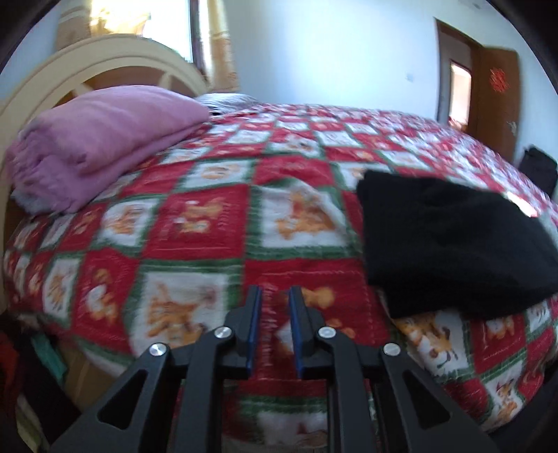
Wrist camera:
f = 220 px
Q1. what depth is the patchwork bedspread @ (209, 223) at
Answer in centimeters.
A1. 18.1

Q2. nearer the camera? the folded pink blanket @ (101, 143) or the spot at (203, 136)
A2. folded pink blanket @ (101, 143)

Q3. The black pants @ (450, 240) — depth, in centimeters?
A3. 11.9

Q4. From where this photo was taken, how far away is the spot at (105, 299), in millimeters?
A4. 135

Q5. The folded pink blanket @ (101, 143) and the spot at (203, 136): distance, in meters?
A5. 0.293

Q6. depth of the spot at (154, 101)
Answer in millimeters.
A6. 352

